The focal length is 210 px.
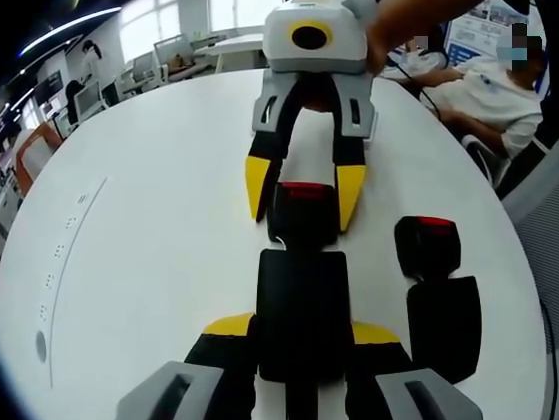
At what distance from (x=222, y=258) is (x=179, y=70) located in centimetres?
251.1

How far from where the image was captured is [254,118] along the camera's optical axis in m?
0.168

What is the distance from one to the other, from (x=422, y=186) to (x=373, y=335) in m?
0.179

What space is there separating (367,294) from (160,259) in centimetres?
15.6

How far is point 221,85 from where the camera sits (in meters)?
0.426

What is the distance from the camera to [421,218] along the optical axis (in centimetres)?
13.0

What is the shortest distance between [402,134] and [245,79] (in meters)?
0.382

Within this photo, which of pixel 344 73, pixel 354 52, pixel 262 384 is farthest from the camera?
pixel 344 73

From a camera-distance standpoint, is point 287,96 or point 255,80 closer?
point 287,96

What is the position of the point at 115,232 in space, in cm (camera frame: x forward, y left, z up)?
(16.5, 16.4, -1.9)

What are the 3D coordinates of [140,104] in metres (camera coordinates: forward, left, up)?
(0.431, 0.379, 0.287)

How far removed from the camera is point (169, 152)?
0.244 metres

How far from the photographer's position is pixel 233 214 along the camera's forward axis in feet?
0.566

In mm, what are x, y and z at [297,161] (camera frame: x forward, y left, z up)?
(215, -18, 50)

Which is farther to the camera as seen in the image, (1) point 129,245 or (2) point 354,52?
(1) point 129,245

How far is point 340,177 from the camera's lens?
0.145 m

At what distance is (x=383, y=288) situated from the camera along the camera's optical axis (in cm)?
12.6

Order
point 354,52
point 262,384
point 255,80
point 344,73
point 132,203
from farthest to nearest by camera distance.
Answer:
point 255,80 > point 132,203 > point 344,73 > point 354,52 > point 262,384

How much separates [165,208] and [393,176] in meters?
0.231

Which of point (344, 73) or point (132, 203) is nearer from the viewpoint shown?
point (344, 73)

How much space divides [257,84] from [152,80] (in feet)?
8.085

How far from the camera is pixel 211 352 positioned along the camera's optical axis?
0.228ft

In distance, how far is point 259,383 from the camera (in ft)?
0.301
